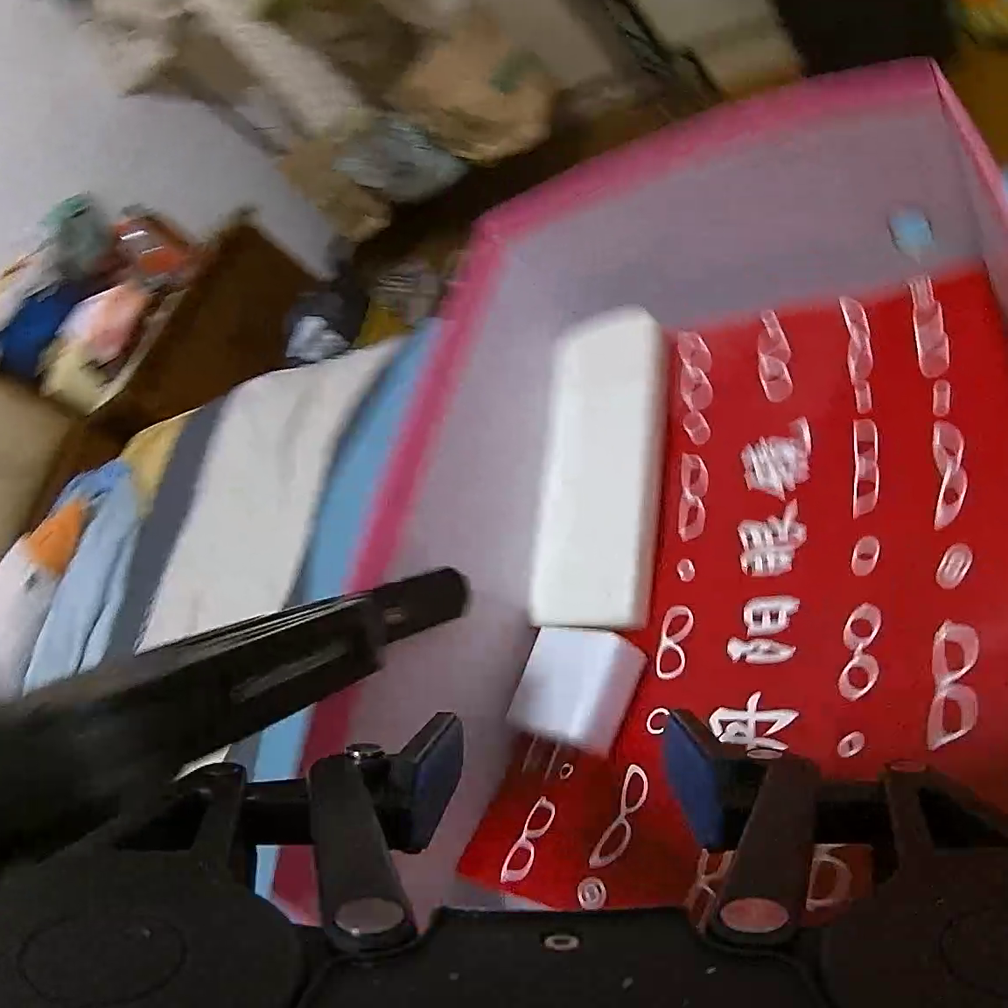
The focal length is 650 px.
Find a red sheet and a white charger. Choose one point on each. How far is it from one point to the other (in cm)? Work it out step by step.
Red sheet: pixel (850, 516), depth ≈ 20.6 cm
White charger: pixel (575, 686), depth ≈ 22.3 cm
Offset in the image plane ≈ 11.0 cm
Depth offset = 22.3 − 20.6 = 1.7 cm
Straight-line distance = √(offset in the image plane² + depth offset²) = √(11.0² + 1.7²) = 11.1 cm
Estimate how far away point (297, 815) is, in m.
0.085
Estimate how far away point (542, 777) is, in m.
0.234
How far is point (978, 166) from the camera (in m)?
0.129
